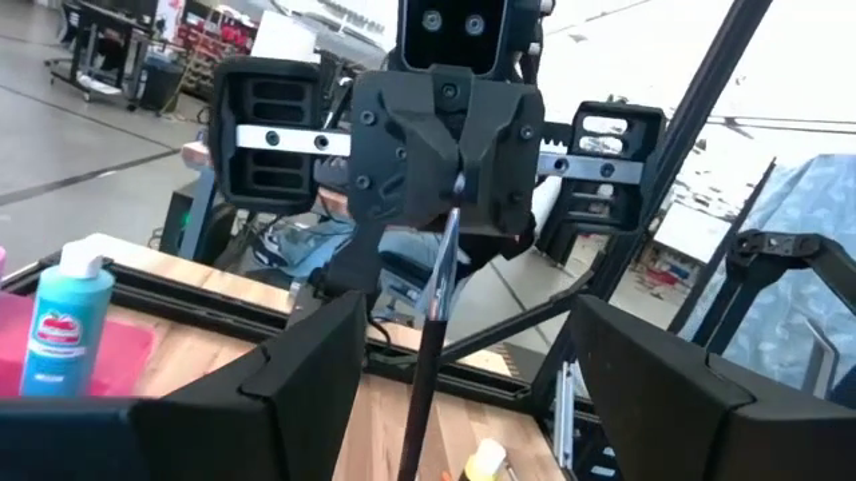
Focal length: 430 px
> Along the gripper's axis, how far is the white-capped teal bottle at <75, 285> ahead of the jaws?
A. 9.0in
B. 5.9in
A. 9.0in
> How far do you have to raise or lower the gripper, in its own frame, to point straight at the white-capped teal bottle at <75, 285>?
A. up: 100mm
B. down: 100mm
B. down: 100mm
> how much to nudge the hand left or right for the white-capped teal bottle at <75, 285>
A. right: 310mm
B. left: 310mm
B. left: 310mm
